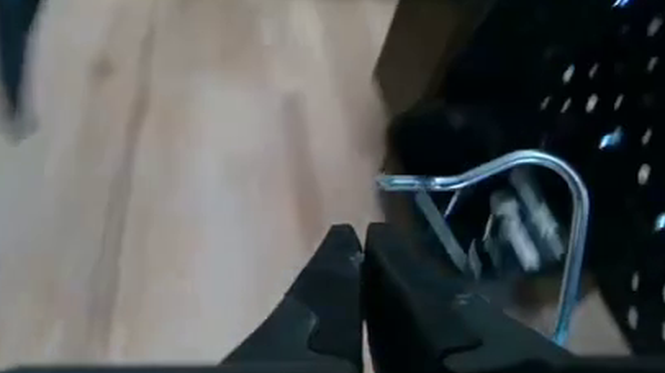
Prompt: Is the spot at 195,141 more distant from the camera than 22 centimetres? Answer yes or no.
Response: yes

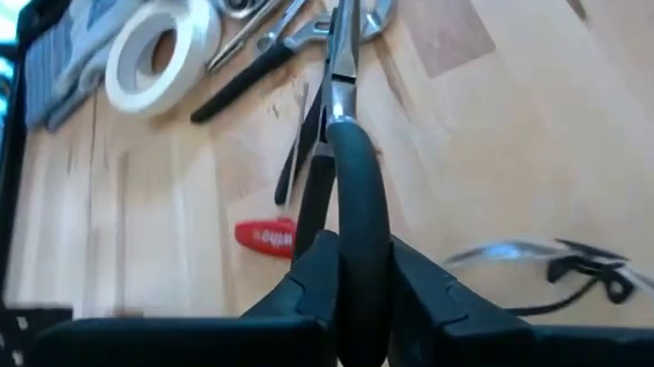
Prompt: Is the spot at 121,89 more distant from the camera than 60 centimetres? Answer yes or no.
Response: no

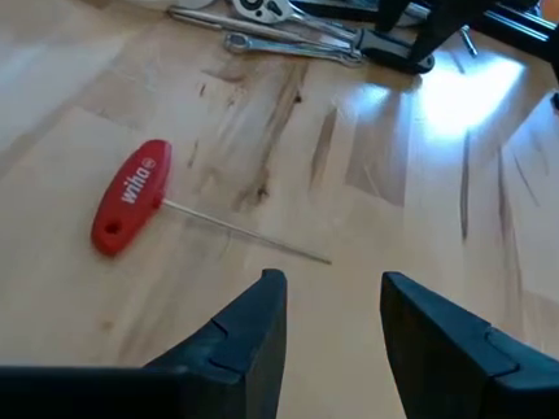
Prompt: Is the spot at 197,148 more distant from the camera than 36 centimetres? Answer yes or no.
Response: no

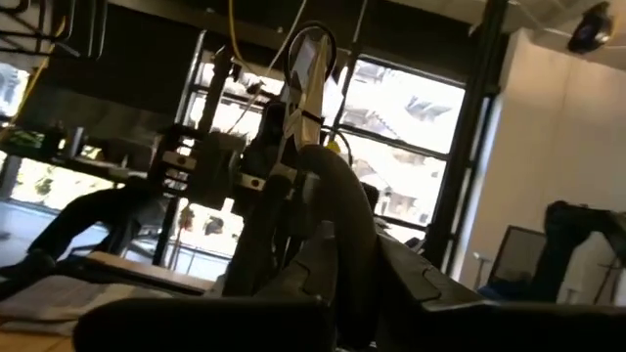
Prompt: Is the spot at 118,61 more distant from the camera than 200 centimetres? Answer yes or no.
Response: yes

